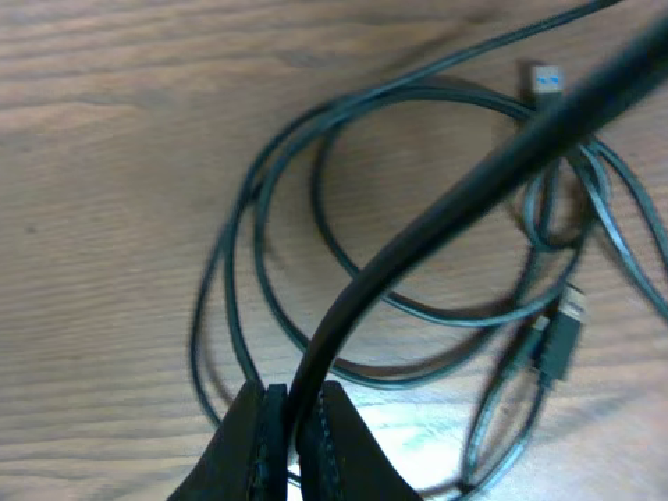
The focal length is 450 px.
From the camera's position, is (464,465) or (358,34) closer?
(464,465)

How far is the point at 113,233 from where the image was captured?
0.738 feet

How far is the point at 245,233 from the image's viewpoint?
0.222 m

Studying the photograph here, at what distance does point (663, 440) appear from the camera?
206 millimetres

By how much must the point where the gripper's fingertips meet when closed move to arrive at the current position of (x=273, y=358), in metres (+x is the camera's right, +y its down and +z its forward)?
(-0.020, 0.018, 0.121)

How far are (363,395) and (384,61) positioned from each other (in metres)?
0.162

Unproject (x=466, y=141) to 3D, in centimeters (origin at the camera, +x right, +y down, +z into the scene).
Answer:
(6.3, -5.2, 22.1)

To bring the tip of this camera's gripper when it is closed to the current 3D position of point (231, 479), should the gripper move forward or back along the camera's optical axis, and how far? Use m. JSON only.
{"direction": "back", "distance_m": 0.036}

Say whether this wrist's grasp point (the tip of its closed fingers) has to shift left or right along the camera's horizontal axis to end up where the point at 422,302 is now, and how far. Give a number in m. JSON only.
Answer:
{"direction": "right", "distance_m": 0.050}

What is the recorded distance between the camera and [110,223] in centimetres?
22.5

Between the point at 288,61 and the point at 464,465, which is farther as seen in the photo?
the point at 288,61

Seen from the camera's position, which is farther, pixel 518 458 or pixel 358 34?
pixel 358 34

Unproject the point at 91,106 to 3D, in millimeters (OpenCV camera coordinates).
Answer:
(-131, -78, 232)

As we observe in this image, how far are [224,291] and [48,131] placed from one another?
133mm

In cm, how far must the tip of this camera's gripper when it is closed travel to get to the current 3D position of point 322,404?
1.5

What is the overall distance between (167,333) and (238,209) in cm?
7.1

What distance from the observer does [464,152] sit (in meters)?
0.221

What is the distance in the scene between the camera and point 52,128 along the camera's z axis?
23.2 centimetres

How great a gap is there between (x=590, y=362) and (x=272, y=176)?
0.555 feet

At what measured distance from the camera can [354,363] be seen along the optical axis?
0.702 ft

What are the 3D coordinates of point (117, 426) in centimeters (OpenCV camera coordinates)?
(-10.8, 8.8, 21.5)

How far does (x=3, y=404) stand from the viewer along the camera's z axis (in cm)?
21.8

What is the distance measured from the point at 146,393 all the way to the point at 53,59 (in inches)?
7.42

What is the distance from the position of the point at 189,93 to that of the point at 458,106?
0.445 ft

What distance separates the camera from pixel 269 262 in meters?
0.220
